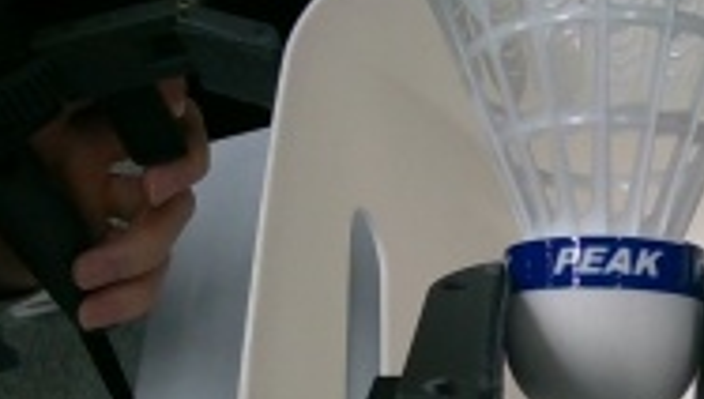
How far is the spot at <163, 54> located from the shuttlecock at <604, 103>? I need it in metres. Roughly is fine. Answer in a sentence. Measured point to point, the spot at <163, 54> and the shuttlecock at <604, 103> are 0.19 m apart.
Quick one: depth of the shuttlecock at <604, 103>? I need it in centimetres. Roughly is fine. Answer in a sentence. Measured from the camera, the shuttlecock at <604, 103> is 9 cm away.
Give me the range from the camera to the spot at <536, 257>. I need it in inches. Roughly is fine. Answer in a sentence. The spot at <536, 257> has a depth from the camera of 4 in.
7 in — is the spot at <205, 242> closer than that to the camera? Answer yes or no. No
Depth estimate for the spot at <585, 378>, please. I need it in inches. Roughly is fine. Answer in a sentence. From the lens, the spot at <585, 378> is about 4 in away.
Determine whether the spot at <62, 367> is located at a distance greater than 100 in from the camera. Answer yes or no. No
